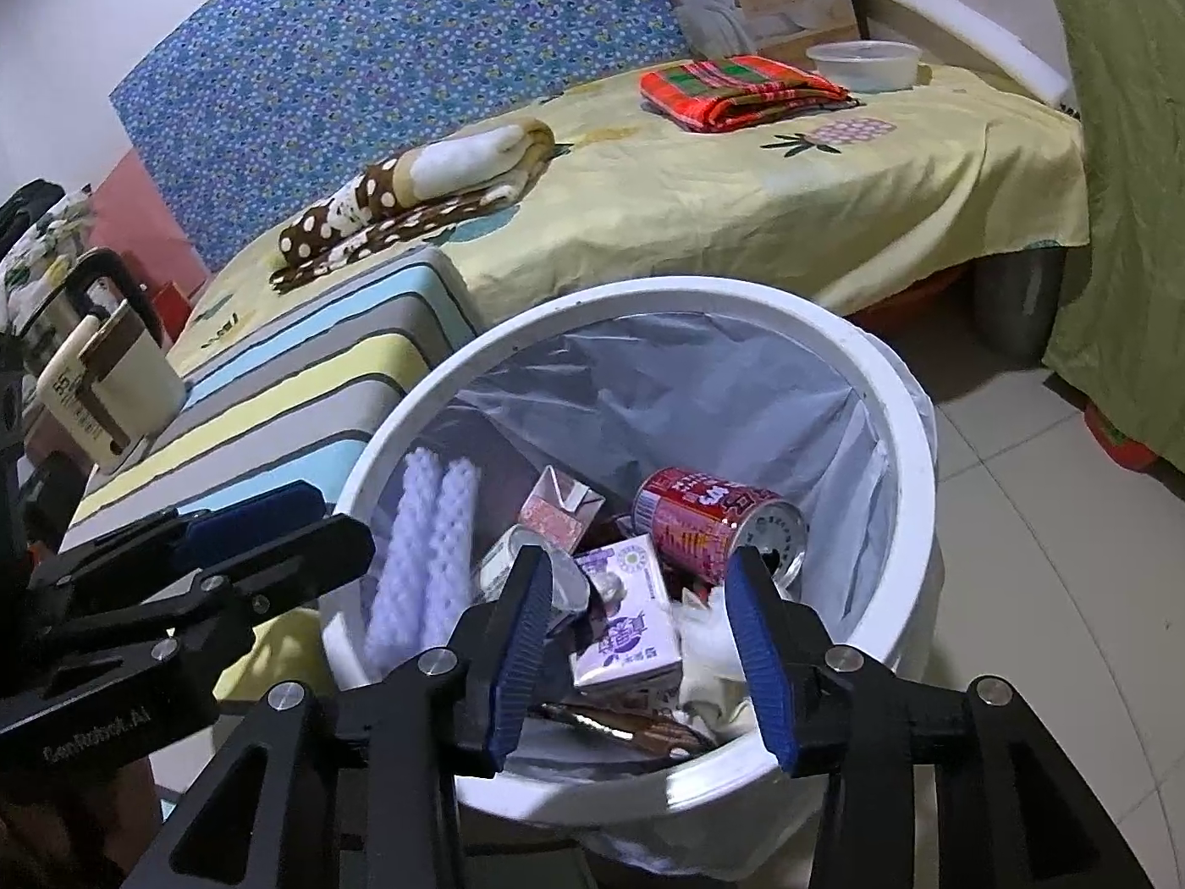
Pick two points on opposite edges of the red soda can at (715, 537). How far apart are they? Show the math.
Actual size ≈ 4.7 cm
Endpoints: (705, 582), (730, 481)
Size in pixels = sqrt((730 - 705)^2 + (582 - 481)^2) = 104 px
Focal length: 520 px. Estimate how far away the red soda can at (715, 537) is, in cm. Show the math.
Distance = focal length * actual size / size in pixels = 520 * 4.7 / 104 = 23.5 cm
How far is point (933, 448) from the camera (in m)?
0.148
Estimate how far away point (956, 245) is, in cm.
53.1
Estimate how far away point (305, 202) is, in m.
1.209
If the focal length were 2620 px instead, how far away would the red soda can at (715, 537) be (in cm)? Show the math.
Distance = focal length * actual size / size in pixels = 2620 * 4.7 / 104 = 118.4 cm
